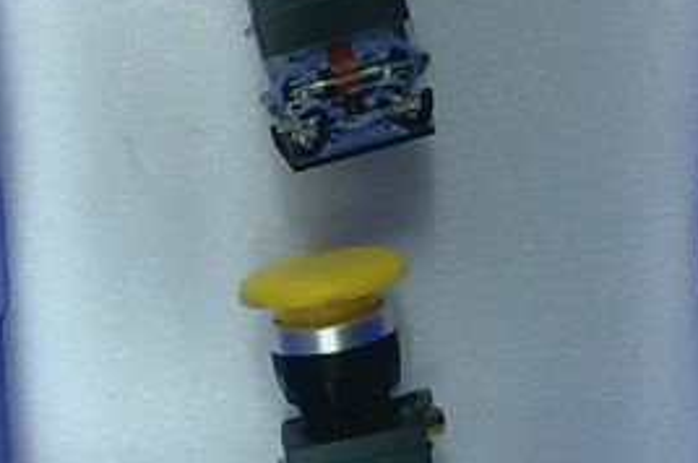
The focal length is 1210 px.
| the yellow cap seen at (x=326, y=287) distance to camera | 0.26 m |
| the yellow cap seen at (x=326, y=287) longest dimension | 0.04 m |
